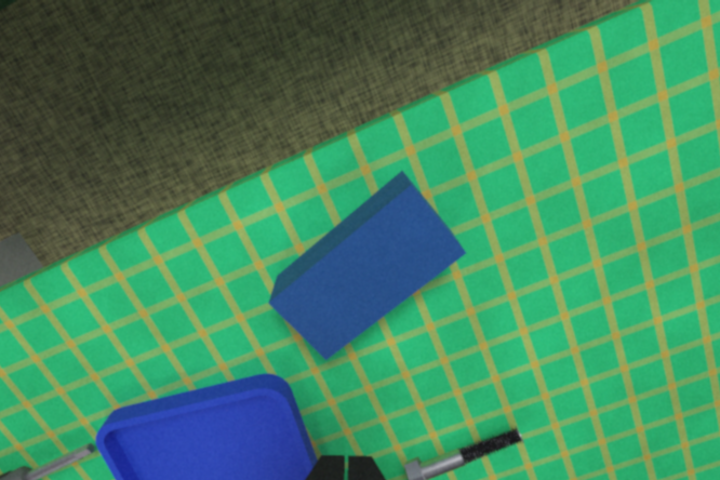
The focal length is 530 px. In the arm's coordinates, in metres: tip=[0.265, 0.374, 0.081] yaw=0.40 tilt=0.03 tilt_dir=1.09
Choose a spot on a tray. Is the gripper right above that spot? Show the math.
Tray: at (210, 471)
Where the gripper would land: (344, 269)
Error right in the picture ≈ -0.087 m
Error up in the picture ≈ -0.161 m
Picture right, in the arm's axes = (cos(yaw), sin(yaw)) = (cos(0.40), sin(0.40)) = (0.921, 0.389)
Picture up, in the arm's axes = (-sin(yaw), cos(yaw)) = (-0.389, 0.921)
Move = error right × picture right + error up × picture up = -0.087 × (0.921, 0.389) + (-0.161) × (-0.389, 0.921) = (-0.017, -0.182) m
Target = tip + move = (0.265, 0.374) + (-0.017, -0.182) = (0.248, 0.192) m
Distance to move = √((-0.017)² + (-0.182)²) = 0.183 m
Lined up (within 0.02 m)? 0.183 ≥ 0.02, so no
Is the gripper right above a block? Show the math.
Block: at (364, 267)
Where the gripper would land: (344, 269)
Error right in the picture ≈ 0.010 m
Error up in the picture ≈ 0.001 m
Picture right, in the arm's axes = (cos(yaw), sin(yaw)) = (cos(0.40), sin(0.40)) = (0.921, 0.389)
Picture up, in the arm's axes = (-sin(yaw), cos(yaw)) = (-0.389, 0.921)
Move = error right × picture right + error up × picture up = 0.010 × (0.921, 0.389) + 0.001 × (-0.389, 0.921) = (0.009, 0.005) m
Target = tip + move = (0.265, 0.374) + (0.009, 0.005) = (0.274, 0.379) m
Distance to move = √(0.009² + 0.005²) = 0.010 m
Lined up (within 0.02 m)? 0.010 < 0.02, so yes
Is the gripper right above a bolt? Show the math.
Bolt: at (456, 458)
Where the gripper would land: (344, 269)
Error right in the picture ≈ 0.076 m
Error up in the picture ≈ -0.139 m
Picture right, in the arm's axes = (cos(yaw), sin(yaw)) = (cos(0.40), sin(0.40)) = (0.921, 0.389)
Picture up, in the arm's axes = (-sin(yaw), cos(yaw)) = (-0.389, 0.921)
Move = error right × picture right + error up × picture up = 0.076 × (0.921, 0.389) + (-0.139) × (-0.389, 0.921) = (0.124, -0.098) m
Target = tip + move = (0.265, 0.374) + (0.124, -0.098) = (0.389, 0.276) m
Distance to move = √(0.124² + (-0.098)²) = 0.158 m
Lined up (within 0.02 m)? 0.158 ≥ 0.02, so no
